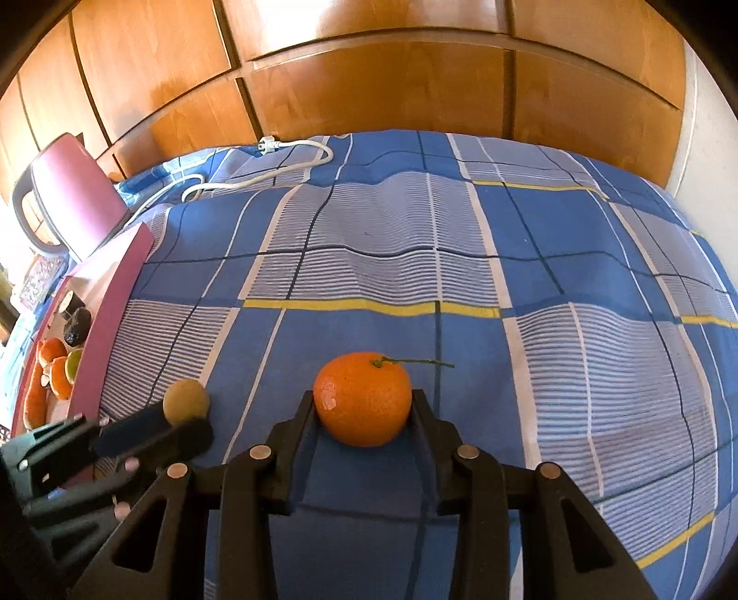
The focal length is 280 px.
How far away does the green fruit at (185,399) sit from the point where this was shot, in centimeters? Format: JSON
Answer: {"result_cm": 11.9}
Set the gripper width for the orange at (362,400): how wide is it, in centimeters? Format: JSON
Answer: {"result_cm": 3.7}
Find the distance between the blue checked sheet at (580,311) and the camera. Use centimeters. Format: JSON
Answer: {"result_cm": 13.4}
